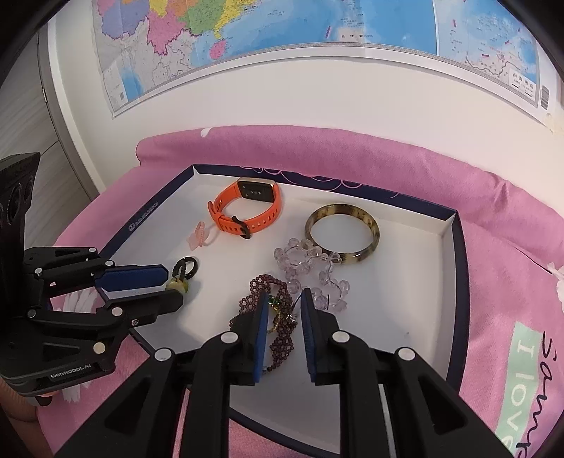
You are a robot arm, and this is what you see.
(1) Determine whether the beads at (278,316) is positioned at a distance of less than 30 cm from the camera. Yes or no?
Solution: Yes.
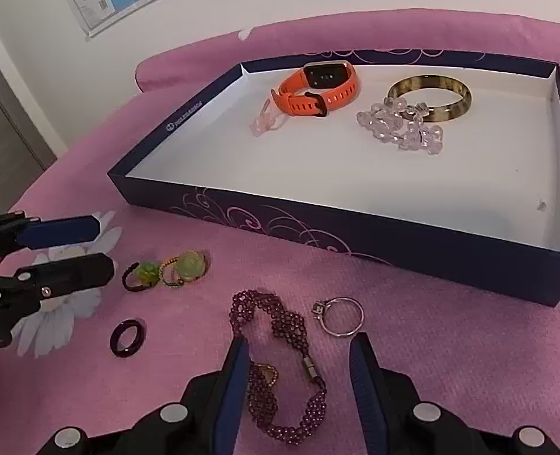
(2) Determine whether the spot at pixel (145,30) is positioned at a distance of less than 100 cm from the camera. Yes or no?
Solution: Yes.
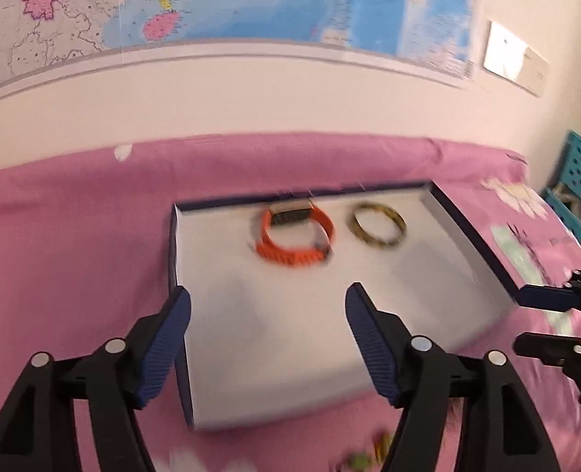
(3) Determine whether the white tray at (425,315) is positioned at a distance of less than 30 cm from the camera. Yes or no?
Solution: Yes.
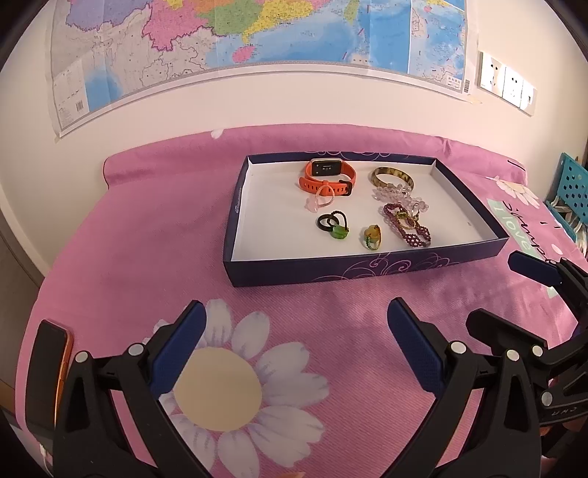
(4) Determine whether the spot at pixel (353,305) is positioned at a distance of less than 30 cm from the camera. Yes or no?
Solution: Yes.
